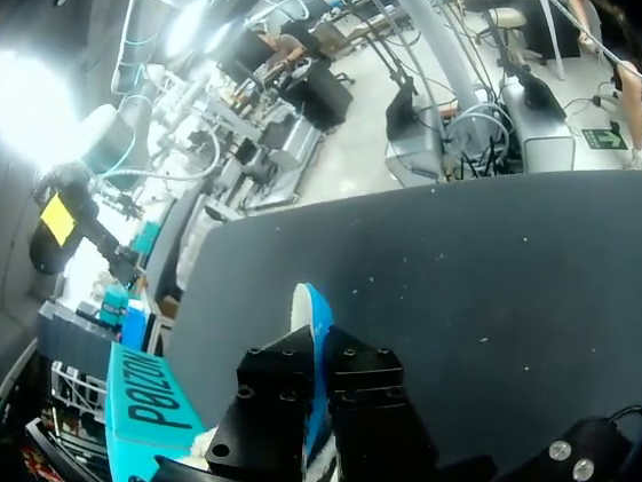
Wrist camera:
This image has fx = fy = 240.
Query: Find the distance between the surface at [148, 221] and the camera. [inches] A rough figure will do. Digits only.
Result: 85
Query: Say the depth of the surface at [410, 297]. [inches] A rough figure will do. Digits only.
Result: 7
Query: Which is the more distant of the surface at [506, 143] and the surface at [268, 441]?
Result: surface at [506, 143]
